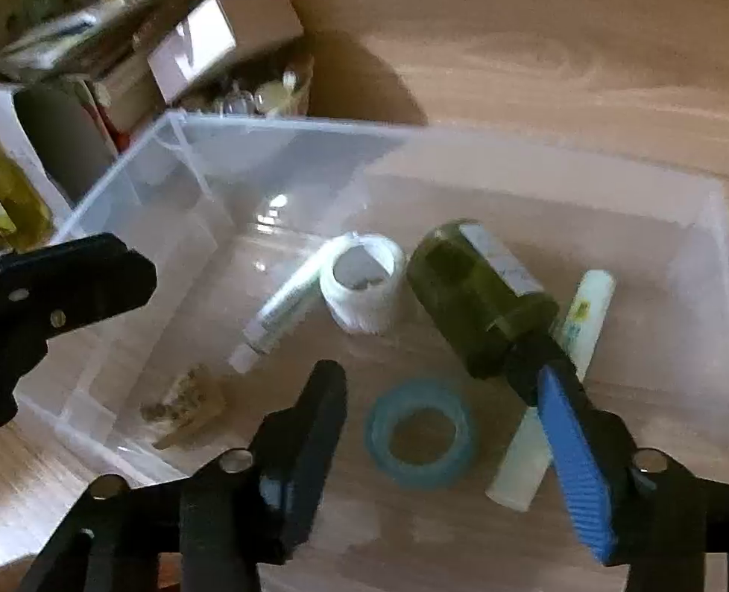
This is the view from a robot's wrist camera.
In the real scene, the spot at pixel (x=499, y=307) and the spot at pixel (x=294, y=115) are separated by 17.4 centimeters, point to point.
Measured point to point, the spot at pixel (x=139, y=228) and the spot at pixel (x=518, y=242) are 18.2 centimeters apart.
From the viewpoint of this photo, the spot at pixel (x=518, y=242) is 19.0 centimeters away.
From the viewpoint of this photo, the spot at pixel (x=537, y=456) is 15.4 centimeters away.
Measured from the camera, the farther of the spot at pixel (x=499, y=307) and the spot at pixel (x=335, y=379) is the spot at pixel (x=499, y=307).
